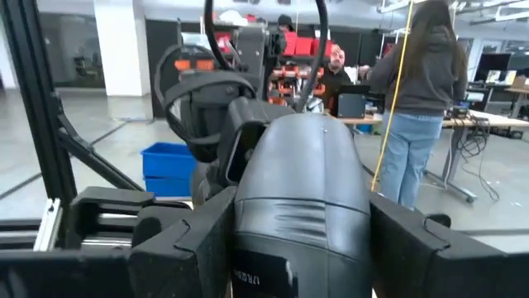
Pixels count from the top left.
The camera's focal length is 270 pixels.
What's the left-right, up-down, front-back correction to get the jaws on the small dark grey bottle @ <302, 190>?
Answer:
To get to the small dark grey bottle @ <302, 190>: 1 millimetre right, 15 millimetres up and 23 millimetres back.
